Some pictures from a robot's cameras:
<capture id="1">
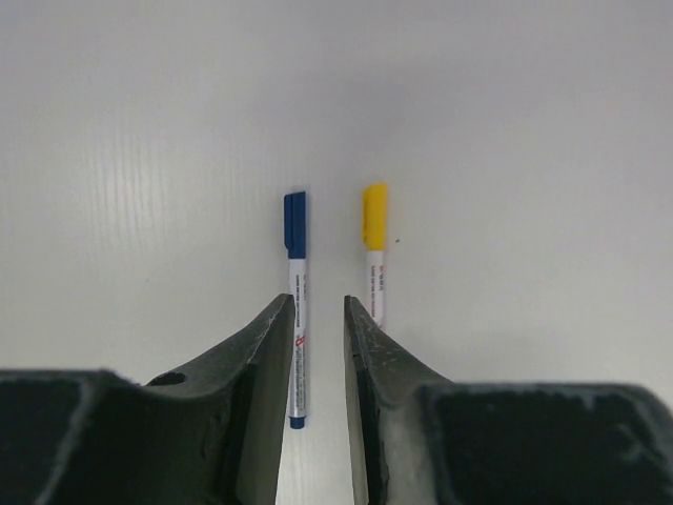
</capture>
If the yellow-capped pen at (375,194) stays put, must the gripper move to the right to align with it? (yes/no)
yes

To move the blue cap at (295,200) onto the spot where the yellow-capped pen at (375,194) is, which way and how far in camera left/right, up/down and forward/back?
1.9 inches to the right; 0.2 inches up; 0.3 inches forward

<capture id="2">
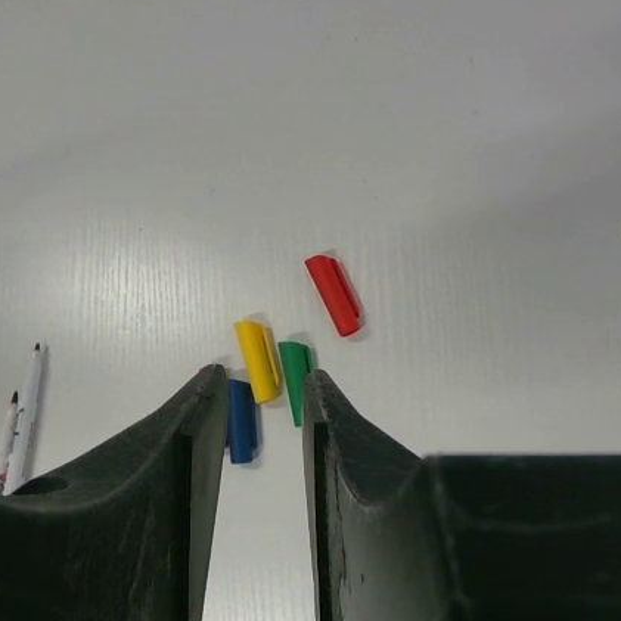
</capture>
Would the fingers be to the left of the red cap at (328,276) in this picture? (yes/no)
yes

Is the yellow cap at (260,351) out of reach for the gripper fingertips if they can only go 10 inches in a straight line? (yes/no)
no

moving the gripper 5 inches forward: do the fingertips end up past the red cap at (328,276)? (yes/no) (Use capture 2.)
yes

